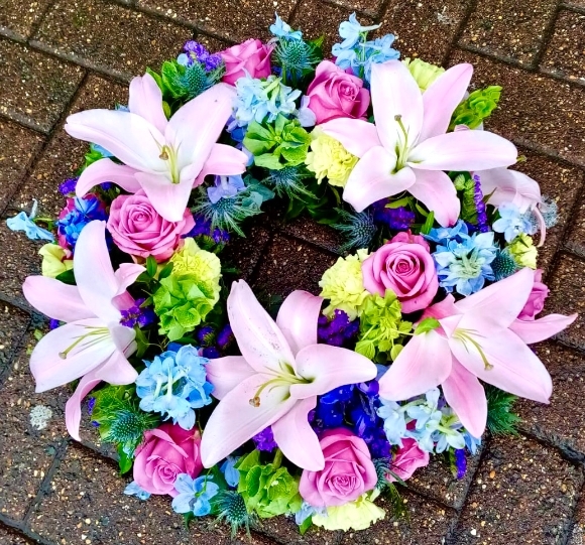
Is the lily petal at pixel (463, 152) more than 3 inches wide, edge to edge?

nope

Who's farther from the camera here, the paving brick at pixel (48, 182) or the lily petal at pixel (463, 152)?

the paving brick

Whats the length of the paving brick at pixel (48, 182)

~9.2 inches

